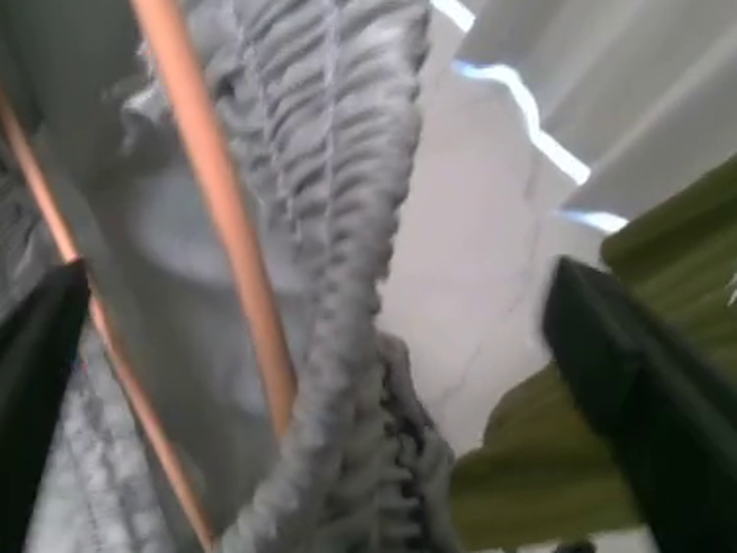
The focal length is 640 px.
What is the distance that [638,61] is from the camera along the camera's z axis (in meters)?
1.219

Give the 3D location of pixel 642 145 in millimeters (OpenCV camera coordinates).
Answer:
(488, -238, 1237)

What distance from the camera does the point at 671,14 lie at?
1.139 meters

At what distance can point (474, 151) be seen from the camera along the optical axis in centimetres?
141.4

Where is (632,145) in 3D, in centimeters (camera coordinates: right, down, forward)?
(47.6, -24.1, 125.0)

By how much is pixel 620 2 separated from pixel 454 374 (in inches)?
28.61

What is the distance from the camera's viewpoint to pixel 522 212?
1388mm

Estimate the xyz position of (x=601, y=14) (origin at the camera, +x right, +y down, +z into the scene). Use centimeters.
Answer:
(42.0, -48.4, 124.7)

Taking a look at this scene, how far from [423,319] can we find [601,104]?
21.76 inches

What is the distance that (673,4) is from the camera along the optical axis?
1.129 meters

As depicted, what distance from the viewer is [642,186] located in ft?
4.231

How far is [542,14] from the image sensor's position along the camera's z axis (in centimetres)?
134.4

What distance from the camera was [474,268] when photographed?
129.4cm

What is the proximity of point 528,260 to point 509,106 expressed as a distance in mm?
379

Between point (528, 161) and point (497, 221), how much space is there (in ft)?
0.603

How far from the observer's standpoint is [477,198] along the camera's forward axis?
4.490 feet
